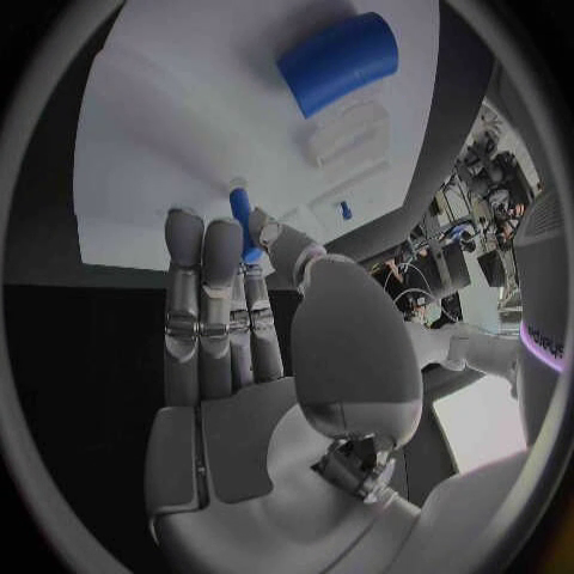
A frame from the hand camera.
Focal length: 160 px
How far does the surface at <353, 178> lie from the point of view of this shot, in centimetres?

Its depth is about 16.3 cm.

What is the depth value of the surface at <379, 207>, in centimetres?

Somewhere near 24.3 cm.

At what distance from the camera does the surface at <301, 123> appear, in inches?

The camera is 3.7 in from the surface at <301, 123>.

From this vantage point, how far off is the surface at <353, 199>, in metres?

Roughly 0.201 m from the viewpoint.

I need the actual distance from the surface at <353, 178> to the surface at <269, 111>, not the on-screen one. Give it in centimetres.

I get 12.4 cm.

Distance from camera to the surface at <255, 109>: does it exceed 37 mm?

Yes

